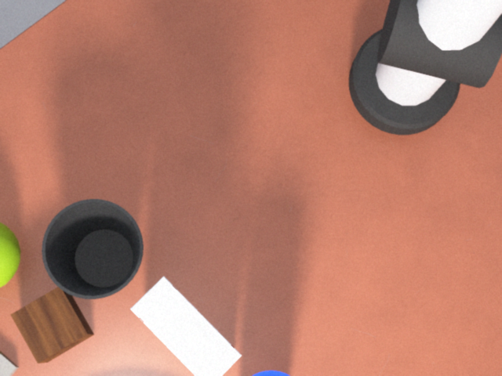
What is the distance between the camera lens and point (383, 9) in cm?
95.4

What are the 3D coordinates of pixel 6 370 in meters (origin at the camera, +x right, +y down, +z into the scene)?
(-0.237, 0.178, 0.855)

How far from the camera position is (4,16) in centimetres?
156.5

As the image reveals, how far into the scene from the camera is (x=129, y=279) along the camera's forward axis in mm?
797

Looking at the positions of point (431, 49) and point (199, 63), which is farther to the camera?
point (199, 63)

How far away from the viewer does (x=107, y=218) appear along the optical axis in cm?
85.5

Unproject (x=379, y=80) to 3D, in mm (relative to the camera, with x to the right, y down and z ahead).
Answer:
(130, -109, 895)

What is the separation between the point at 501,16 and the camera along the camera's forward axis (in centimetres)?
73.2

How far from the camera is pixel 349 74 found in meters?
0.933

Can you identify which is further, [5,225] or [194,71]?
[194,71]

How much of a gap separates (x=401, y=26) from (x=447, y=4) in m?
0.064

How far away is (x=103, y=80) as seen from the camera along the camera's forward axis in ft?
3.033

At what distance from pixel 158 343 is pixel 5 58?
13.27 inches

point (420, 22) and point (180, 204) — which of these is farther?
point (180, 204)

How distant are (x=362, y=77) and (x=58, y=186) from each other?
33.1cm

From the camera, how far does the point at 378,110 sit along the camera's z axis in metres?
0.897

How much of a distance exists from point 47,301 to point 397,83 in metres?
0.393
